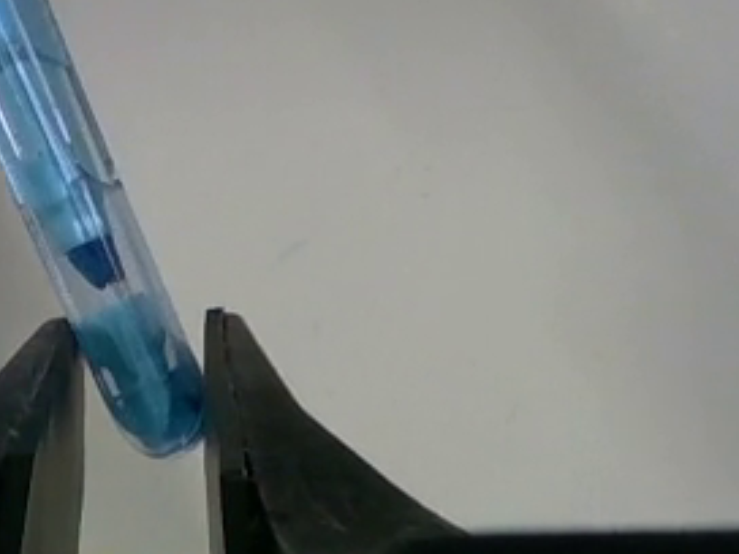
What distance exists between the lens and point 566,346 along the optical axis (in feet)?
1.22

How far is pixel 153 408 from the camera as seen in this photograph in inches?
4.14

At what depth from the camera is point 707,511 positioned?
0.34 m

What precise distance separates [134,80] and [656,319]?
0.828 ft

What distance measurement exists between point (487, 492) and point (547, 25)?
18.0 centimetres

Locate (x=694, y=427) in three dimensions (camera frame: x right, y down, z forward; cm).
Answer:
(9.6, 4.5, 34.9)

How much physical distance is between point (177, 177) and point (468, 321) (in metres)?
0.14

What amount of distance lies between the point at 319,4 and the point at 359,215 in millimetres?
109

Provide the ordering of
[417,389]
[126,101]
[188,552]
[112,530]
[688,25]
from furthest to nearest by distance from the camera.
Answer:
[126,101]
[688,25]
[417,389]
[112,530]
[188,552]

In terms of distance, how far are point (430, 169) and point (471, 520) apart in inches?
5.16

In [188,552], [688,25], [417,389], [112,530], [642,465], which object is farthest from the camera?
[688,25]

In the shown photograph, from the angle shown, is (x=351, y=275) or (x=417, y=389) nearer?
(x=417, y=389)

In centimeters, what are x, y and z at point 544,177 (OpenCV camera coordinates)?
(6.1, -3.6, 39.8)

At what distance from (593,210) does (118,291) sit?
27.7cm

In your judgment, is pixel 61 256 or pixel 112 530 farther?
pixel 61 256

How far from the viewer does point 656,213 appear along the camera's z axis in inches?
14.99

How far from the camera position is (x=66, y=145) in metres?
0.13

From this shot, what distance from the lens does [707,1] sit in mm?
407

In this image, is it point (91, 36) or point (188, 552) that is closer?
point (188, 552)

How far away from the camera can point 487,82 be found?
42.2cm

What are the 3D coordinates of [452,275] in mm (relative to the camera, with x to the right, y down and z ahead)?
(28, -1, 394)

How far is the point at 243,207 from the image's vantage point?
0.43 meters

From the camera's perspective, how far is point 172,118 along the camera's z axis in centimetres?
46.5
